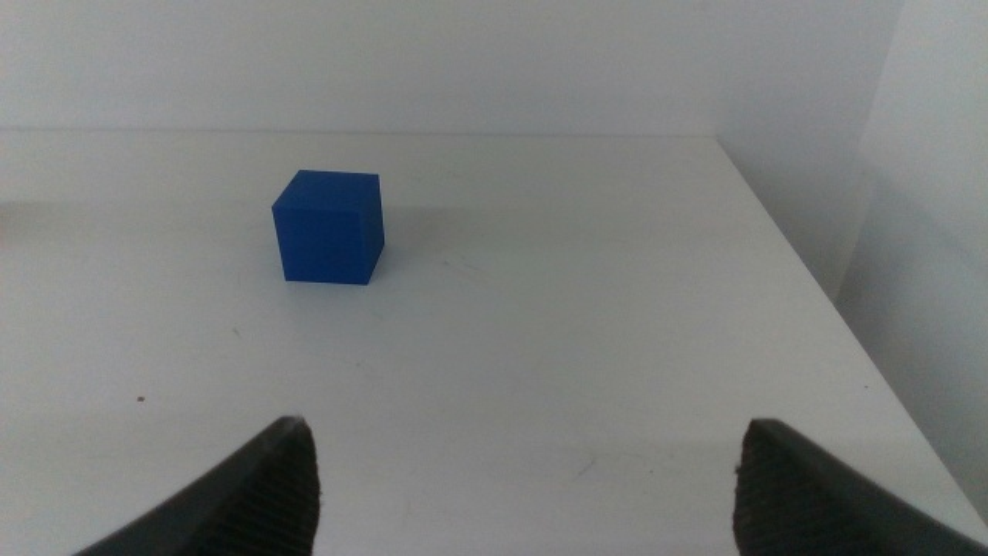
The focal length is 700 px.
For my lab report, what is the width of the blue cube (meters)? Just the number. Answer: 0.070
